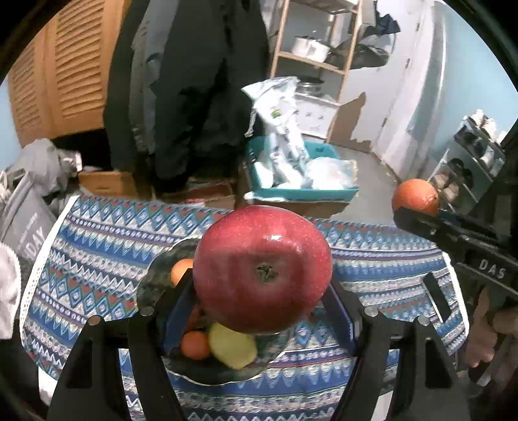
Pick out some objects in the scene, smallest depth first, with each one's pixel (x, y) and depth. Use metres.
- dark plate: [210, 371]; 0.205 m
- yellow fruit: [236, 350]; 0.214 m
- black jacket: [212, 58]; 0.368 m
- white plastic bag: [274, 99]; 0.465 m
- wooden shelf: [326, 66]; 0.560 m
- white plastic bag: [326, 173]; 0.609 m
- teal plastic bin: [255, 146]; 0.637 m

